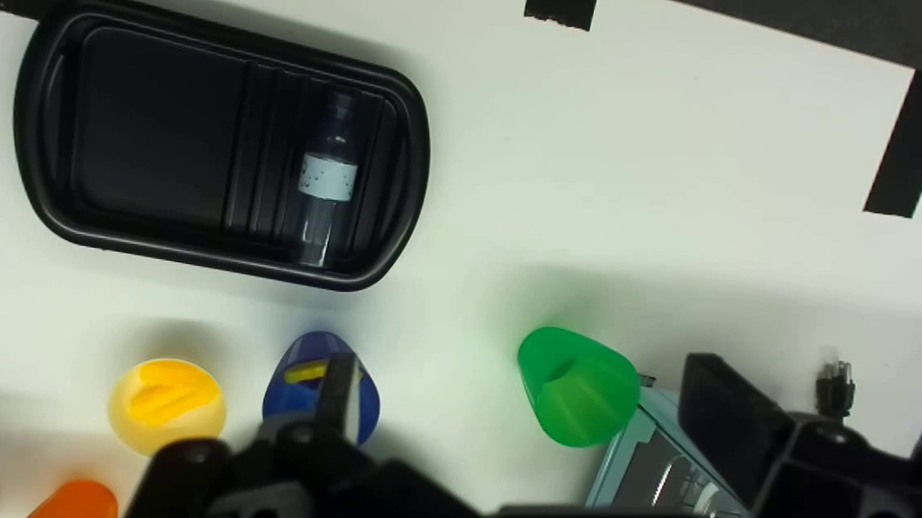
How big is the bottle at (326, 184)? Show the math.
Real size ≈ 11.8 cm
Opposite edges: (311, 265), (343, 93)
Size in the image = √((343 - 311)² + (265 - 93)²) = 175 px
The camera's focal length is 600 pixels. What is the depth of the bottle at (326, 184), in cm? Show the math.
Depth = focal length · real size / size in the image = 600 · 11.8 / 175 = 40.5 cm
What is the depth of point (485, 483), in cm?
53.4
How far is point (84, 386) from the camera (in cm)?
45.1
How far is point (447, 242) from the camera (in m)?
0.453
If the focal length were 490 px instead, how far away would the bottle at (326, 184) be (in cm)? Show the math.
Depth = focal length · real size / size in the image = 490 · 11.8 / 175 = 33.0 cm
